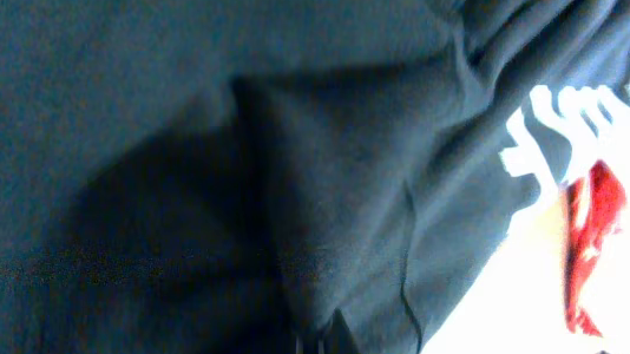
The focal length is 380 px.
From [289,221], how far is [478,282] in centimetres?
14.7

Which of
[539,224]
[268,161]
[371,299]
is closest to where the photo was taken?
[268,161]

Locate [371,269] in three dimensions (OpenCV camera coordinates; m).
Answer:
(0.023, 0.038, 0.157)

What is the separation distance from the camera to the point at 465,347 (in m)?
0.213

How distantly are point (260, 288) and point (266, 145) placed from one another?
0.047 meters

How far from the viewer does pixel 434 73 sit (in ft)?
0.586

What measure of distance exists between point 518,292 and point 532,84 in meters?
0.139

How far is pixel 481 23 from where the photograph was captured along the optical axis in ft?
0.662

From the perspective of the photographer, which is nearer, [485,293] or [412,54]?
[412,54]

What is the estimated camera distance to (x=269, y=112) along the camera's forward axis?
13.3cm

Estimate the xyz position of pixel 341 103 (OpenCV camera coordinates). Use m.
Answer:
(0.010, -0.029, 0.150)

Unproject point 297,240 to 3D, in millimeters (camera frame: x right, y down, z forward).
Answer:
(-6, 21, 126)

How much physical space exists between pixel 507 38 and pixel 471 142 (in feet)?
0.216

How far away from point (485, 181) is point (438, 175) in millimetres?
47

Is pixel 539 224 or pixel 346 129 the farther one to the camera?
pixel 539 224

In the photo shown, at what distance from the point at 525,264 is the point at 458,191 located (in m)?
0.116

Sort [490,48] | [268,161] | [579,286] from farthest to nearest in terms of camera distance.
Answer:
1. [579,286]
2. [490,48]
3. [268,161]

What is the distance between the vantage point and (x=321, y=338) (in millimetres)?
73

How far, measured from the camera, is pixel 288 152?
0.132 m

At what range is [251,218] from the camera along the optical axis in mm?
128

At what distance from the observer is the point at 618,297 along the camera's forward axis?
1.105ft

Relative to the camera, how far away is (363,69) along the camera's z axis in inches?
6.28

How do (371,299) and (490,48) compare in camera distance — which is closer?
(371,299)
